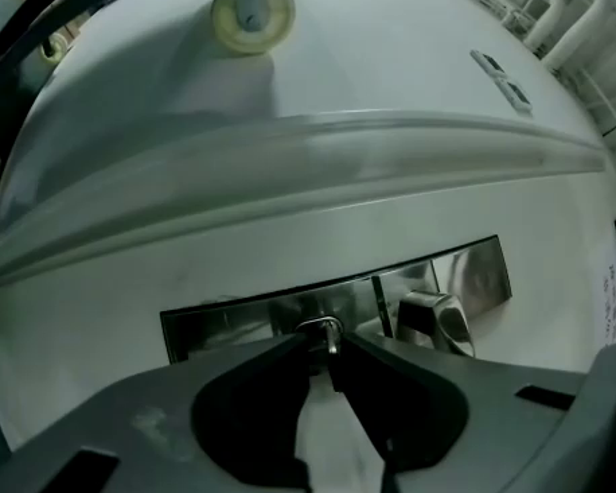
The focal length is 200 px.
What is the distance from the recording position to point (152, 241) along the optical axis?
16.0 centimetres

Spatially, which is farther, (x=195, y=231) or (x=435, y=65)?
(x=435, y=65)

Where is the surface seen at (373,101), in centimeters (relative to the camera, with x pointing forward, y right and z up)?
(21.5, 8.2, 18.4)

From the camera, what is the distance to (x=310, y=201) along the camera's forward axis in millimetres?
172

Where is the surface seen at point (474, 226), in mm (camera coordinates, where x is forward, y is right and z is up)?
(165, 164, 17)

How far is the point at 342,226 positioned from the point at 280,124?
0.128m

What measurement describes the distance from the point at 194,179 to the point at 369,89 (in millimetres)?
246

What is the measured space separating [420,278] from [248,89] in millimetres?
296

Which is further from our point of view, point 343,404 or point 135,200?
point 135,200

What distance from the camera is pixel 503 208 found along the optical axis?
0.563 ft

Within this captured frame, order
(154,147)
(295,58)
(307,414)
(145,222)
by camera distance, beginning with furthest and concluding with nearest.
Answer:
(295,58), (154,147), (145,222), (307,414)

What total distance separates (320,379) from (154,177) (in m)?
0.247

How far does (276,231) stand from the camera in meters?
0.160

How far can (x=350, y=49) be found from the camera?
0.245 meters

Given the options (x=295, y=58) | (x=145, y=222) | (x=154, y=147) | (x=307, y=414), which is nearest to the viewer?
(x=307, y=414)

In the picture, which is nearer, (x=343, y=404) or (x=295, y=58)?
(x=343, y=404)

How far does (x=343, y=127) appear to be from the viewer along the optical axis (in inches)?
7.48

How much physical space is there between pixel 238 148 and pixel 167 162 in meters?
0.080

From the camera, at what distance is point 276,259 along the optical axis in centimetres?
15.5

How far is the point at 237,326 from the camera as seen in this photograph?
0.140 meters

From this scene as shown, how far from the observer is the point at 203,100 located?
21.5 cm

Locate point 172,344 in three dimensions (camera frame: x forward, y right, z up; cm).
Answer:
(13.9, -10.7, -7.8)

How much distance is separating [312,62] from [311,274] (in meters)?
0.303
